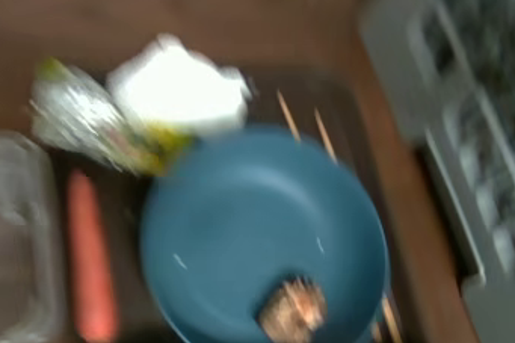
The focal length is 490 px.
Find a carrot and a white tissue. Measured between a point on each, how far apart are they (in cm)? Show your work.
Carrot: at (94, 295), depth ~ 35.9 cm
White tissue: at (171, 91), depth ~ 42.9 cm
Difference in the image plane ~ 17.4 cm
Depth difference = 42.9 - 35.9 = 7.0 cm
Distance = sqrt(difference in the image plane**2 + depth difference**2) = sqrt(17.4**2 + 7.0**2) = 18.8 cm
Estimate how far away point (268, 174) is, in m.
0.439
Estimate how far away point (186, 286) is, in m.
0.401
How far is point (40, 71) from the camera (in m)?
0.441
